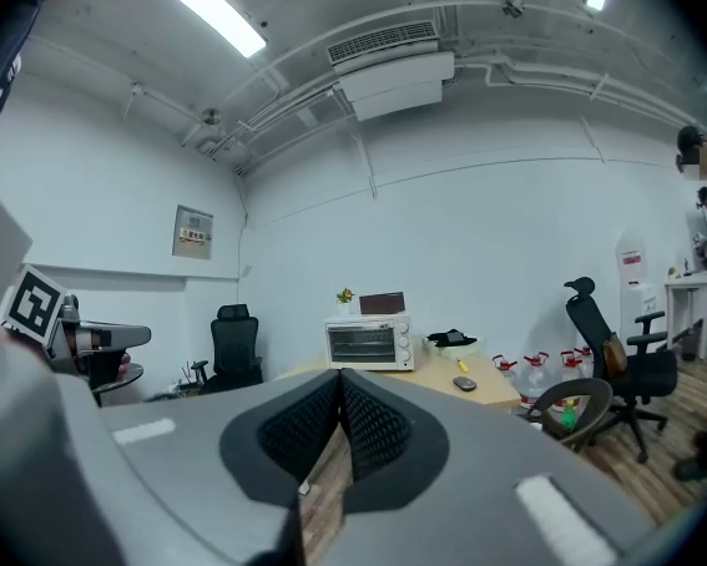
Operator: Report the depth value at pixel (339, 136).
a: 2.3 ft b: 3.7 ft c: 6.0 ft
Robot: c
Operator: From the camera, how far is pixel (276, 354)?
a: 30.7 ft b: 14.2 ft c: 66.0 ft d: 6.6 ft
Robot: d
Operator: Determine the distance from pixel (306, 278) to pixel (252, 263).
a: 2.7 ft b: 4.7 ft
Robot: a
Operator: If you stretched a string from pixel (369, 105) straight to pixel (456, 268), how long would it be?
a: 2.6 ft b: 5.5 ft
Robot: b
